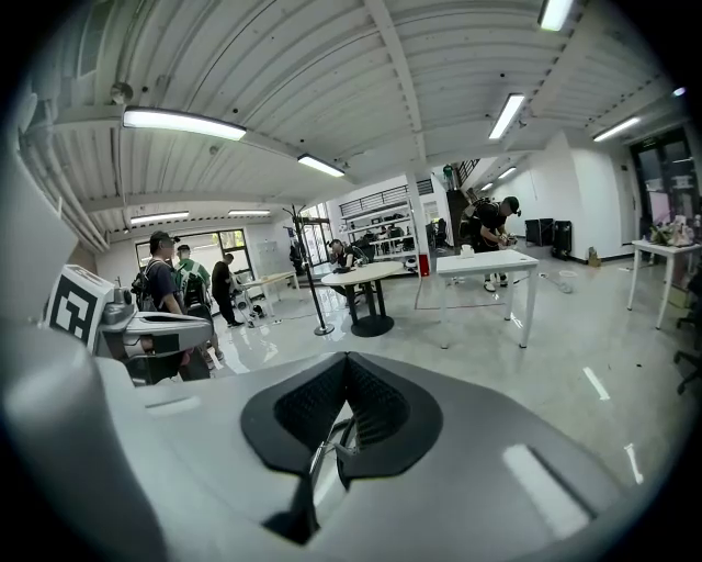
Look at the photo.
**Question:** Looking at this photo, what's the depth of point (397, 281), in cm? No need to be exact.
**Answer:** I'd say 368 cm.

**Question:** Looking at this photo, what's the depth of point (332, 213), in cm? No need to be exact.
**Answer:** I'd say 544 cm.

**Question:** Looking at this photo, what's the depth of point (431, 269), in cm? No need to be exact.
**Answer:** I'd say 393 cm.

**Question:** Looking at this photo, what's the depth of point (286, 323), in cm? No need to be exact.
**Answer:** I'd say 269 cm.

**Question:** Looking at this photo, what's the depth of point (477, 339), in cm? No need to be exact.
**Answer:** I'd say 125 cm.

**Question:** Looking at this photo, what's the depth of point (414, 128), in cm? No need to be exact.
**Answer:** I'd say 203 cm.

